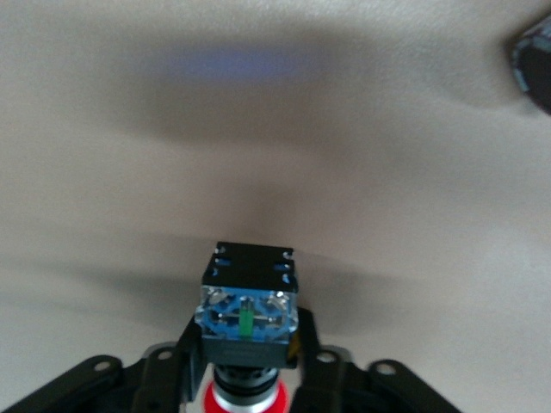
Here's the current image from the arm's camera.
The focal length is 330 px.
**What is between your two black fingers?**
A switch with a clear bluish housing

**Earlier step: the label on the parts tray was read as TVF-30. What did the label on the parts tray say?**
The label on the parts tray said TVF-30.

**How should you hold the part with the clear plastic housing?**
Firmly but gently, without crushing the plastic

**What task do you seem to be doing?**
Handling a push-button switch

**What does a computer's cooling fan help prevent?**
Overheating

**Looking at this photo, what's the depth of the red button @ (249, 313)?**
About 11.8 centimetres

